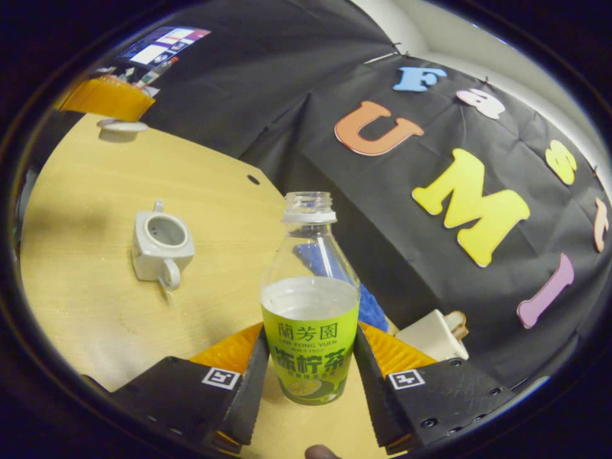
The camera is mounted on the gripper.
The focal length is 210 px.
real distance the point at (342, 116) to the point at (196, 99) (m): 0.736
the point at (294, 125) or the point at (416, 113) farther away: point at (294, 125)
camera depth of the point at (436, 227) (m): 0.536
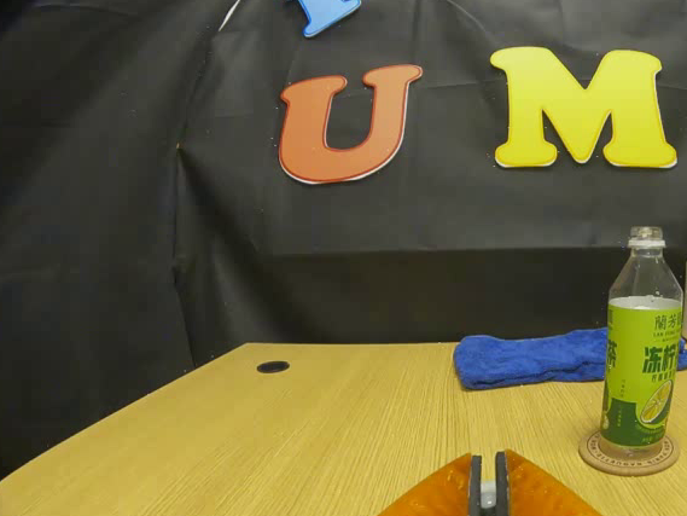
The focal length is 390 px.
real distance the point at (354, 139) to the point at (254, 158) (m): 0.233
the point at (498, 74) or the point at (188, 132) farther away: point at (188, 132)
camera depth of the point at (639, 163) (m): 0.514
